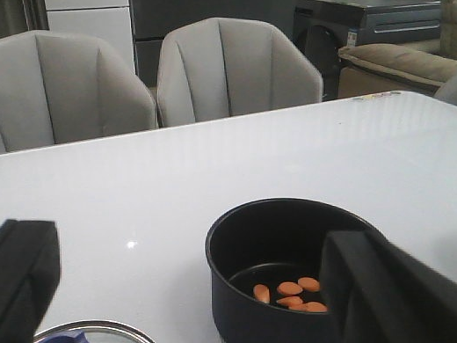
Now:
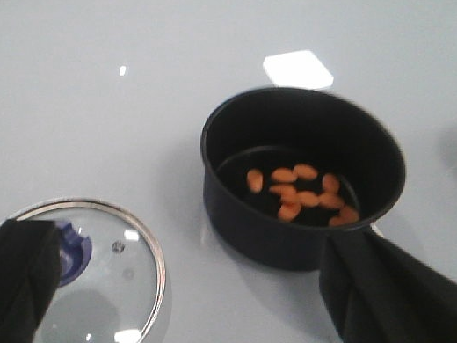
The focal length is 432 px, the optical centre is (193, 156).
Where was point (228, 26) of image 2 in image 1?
[226, 169]
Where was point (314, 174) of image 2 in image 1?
[317, 286]
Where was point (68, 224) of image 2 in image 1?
[80, 334]
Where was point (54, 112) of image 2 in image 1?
[70, 245]
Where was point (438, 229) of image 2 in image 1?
hidden
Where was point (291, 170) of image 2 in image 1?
[295, 283]
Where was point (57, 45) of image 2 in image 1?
[75, 191]
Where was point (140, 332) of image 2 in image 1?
out of view
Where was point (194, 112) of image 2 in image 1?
[200, 238]
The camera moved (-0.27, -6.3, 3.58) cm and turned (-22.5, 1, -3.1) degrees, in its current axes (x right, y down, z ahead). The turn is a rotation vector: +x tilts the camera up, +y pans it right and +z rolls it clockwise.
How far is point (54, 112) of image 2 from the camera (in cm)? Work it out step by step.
Match in image 1: (70, 245)
Lens distortion: small
With the camera's turn undone = (70, 245) rotated by (22.5, -1, 3.1) degrees = (62, 66)
Shift in y = 66 - 112 = -46 px
Pixels from centre = 66 - 156 = -90 px
Depth = (focal length × move down - pixels from centre × move ahead) / shift = (432 × (-6.3) - (-90) × 3.58) / (-46) = (-2721.6 - (-322.2)) / (-46) = -2399.4 / (-46) = 52.2 cm
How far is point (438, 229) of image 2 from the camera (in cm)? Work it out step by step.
Match in image 1: hidden, so can't triangulate
Depth ≈ 42.1 cm
